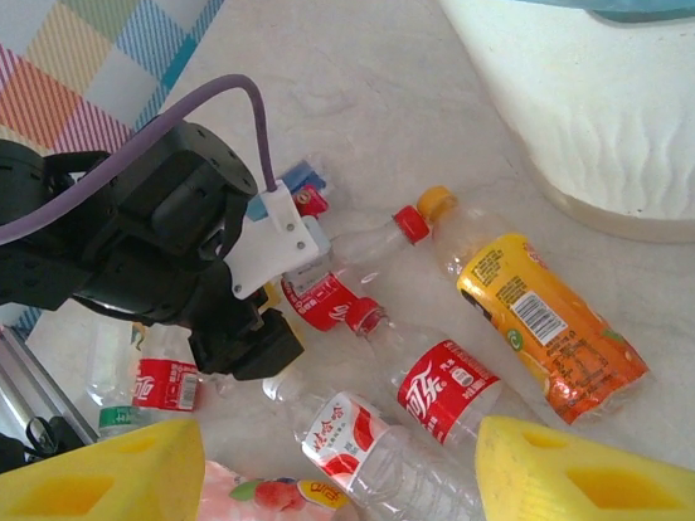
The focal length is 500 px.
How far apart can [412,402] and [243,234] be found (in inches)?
6.54

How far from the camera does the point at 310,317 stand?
1.383 ft

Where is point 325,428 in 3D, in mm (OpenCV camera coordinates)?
(-16, 123, 362)

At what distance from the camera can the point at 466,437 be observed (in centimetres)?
32.6

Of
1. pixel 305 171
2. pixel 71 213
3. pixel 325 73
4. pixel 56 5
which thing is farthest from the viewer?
pixel 56 5

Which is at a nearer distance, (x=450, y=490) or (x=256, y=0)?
(x=450, y=490)

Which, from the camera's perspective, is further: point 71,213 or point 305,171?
point 305,171

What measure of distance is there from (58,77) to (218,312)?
0.51 meters

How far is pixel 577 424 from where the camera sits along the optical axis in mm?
345

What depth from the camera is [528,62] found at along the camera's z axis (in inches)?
8.01

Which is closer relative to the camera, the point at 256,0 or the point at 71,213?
the point at 71,213

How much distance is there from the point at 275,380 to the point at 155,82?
1.845 feet

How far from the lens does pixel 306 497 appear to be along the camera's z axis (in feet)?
1.20

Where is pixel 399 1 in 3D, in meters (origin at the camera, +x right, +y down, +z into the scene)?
(0.059, -0.291, 0.553)

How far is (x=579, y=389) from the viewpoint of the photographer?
0.977ft

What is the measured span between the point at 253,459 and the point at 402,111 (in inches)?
14.47

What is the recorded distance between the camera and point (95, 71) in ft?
2.23

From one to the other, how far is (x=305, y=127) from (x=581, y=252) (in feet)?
1.05

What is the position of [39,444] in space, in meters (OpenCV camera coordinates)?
(-0.351, 0.210, 0.548)

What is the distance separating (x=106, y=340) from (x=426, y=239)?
1.215ft

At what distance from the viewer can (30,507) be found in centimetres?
6.4

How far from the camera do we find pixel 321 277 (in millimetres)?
409

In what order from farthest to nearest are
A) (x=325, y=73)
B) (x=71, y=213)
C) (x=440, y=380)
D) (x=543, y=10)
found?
(x=325, y=73), (x=440, y=380), (x=71, y=213), (x=543, y=10)
